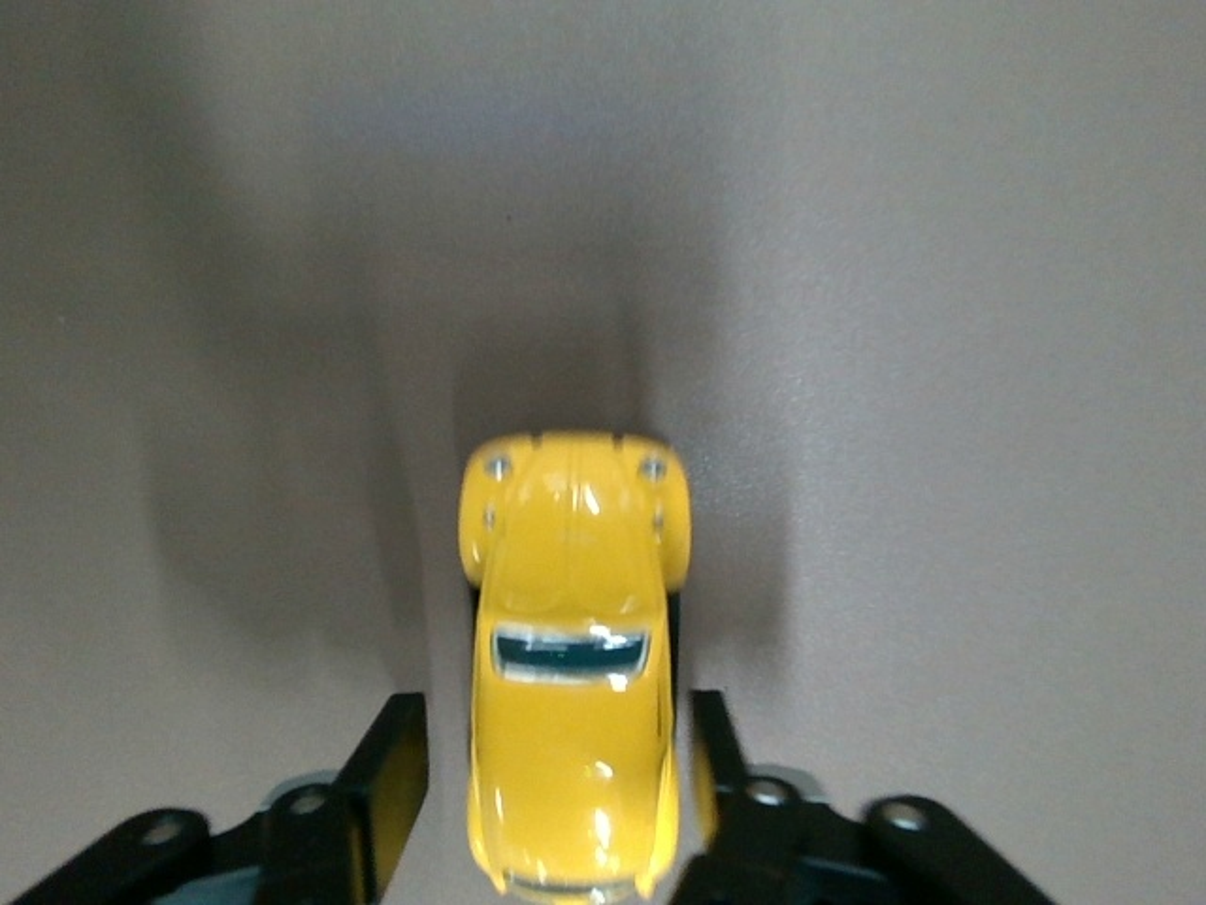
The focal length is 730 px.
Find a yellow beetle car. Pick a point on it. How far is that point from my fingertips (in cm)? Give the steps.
Where the fingertips would meet: pixel (559, 721), depth ≈ 16.4 cm
Yellow beetle car: pixel (575, 519), depth ≈ 13.2 cm
Ahead = object depth − fingertip depth = 13.2 − 16.4 = -3.2 cm
Right of the fingertips ≈ 0.5 cm
Down from the fingertips ≈ -4.8 cm
Distance = √(ahead² + right² + down²) = √((-3.2)² + 0.5² + (-4.8)²) = 5.8 cm
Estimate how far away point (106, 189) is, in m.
0.151
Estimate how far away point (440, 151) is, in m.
0.150
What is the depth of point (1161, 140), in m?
0.149
